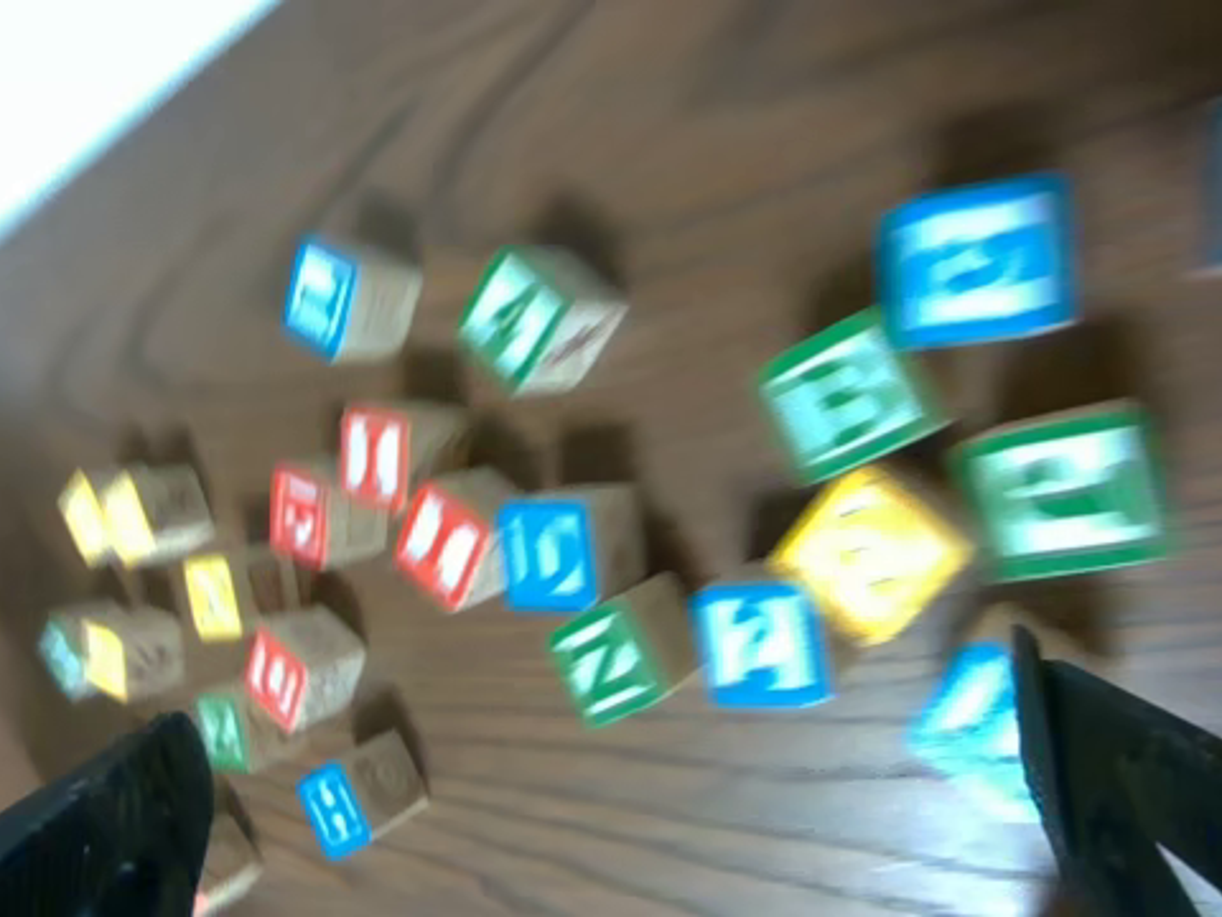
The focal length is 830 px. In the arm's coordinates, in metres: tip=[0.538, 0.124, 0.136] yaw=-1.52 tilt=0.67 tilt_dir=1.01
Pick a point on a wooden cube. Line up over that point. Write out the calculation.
Wooden cube: at (540, 317)
Where the gripper would land: (852, 583)
Offset right in the picture ≈ -0.085 m
Offset up in the picture ≈ 0.063 m
Picture right, in the arm's axes = (cos(yaw), sin(yaw)) = (cos(-1.52), sin(-1.52)) = (0.051, -0.999)
Picture up, in the arm's axes = (-sin(yaw), cos(yaw)) = (0.999, 0.051)
Move = offset right × picture right + offset up × picture up = -0.085 × (0.051, -0.999) + 0.063 × (0.999, 0.051) = (0.059, 0.088) m
Target = tip + move = (0.538, 0.124) + (0.059, 0.088) = (0.597, 0.212) m
Length of the move = √(0.059² + 0.088²) = 0.106 m
Already lined up (within 0.02 m)? 0.106 ≥ 0.02, so no
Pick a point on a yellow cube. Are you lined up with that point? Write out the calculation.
Yellow cube: at (869, 551)
Where the gripper would land: (852, 583)
Offset right in the picture ≈ 0.003 m
Offset up in the picture ≈ 0.007 m
Picture right, in the arm's axes = (cos(yaw), sin(yaw)) = (cos(-1.52), sin(-1.52)) = (0.051, -0.999)
Picture up, in the arm's axes = (-sin(yaw), cos(yaw)) = (0.999, 0.051)
Move = offset right × picture right + offset up × picture up = 0.003 × (0.051, -0.999) + 0.007 × (0.999, 0.051) = (0.007, -0.003) m
Target = tip + move = (0.538, 0.124) + (0.007, -0.003) = (0.545, 0.121) m
Length of the move = √(0.007² + (-0.003)²) = 0.008 m
Lined up (within 0.02 m)? 0.008 < 0.02, so yes
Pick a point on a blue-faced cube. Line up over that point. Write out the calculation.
Blue-faced cube: at (978, 240)
Where the gripper would land: (852, 583)
Offset right in the picture ≈ 0.025 m
Offset up in the picture ≈ 0.073 m
Picture right, in the arm's axes = (cos(yaw), sin(yaw)) = (cos(-1.52), sin(-1.52)) = (0.051, -0.999)
Picture up, in the arm's axes = (-sin(yaw), cos(yaw)) = (0.999, 0.051)
Move = offset right × picture right + offset up × picture up = 0.025 × (0.051, -0.999) + 0.073 × (0.999, 0.051) = (0.074, -0.021) m
Target = tip + move = (0.538, 0.124) + (0.074, -0.021) = (0.612, 0.103) m
Length of the move = √(0.074² + (-0.021)²) = 0.077 m
Already lined up (within 0.02 m)? 0.077 ≥ 0.02, so no
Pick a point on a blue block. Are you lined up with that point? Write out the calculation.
Blue block: at (762, 638)
Where the gripper would land: (852, 583)
Offset right in the picture ≈ -0.022 m
Offset up in the picture ≈ -0.017 m
Picture right, in the arm's axes = (cos(yaw), sin(yaw)) = (cos(-1.52), sin(-1.52)) = (0.051, -0.999)
Picture up, in the arm's axes = (-sin(yaw), cos(yaw)) = (0.999, 0.051)
Move = offset right × picture right + offset up × picture up = -0.022 × (0.051, -0.999) + (-0.017) × (0.999, 0.051) = (-0.018, 0.021) m
Target = tip + move = (0.538, 0.124) + (-0.018, 0.021) = (0.520, 0.145) m
Length of the move = √((-0.018)² + 0.021²) = 0.028 m
Lined up (within 0.02 m)? 0.028 ≥ 0.02, so no
